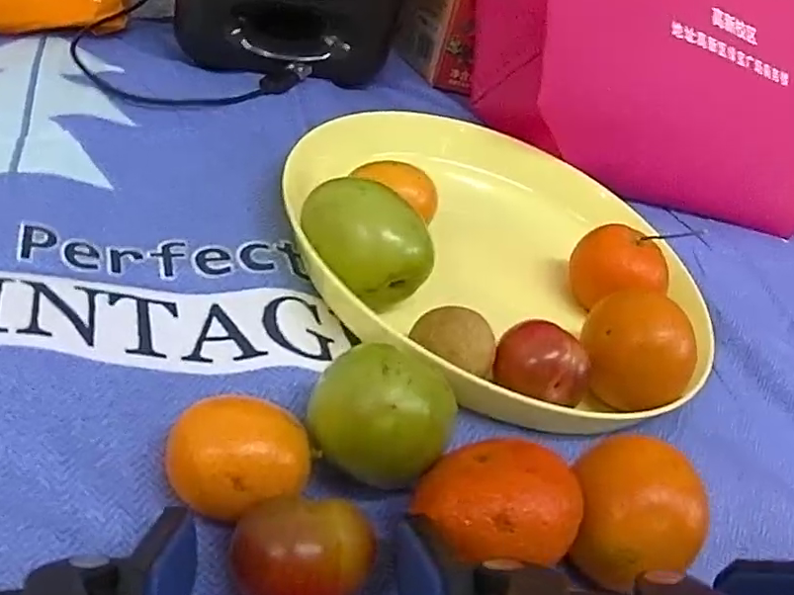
Prompt: After mirroring the image horizontally, which of the two has the larger x coordinate, the red plum or the small brownish fruit at column 453, row 341?
Response: the red plum

Prompt: If a robot told to pick up whichever of the rounder orange at column 641, row 509 or the green fruit at column 382, row 410 is on the right grabbed the wrong one, which did it grab?
Response: the green fruit

Prompt: If a robot used the rounder orange at column 641, row 509's position as its estimate of where the red plum is, which way would that estimate be off in the image, left or right?
Response: right

Prompt: Is `depth(the red plum) - depth(the stemmed tangerine at column 619, row 264)` positive or negative?
Response: negative

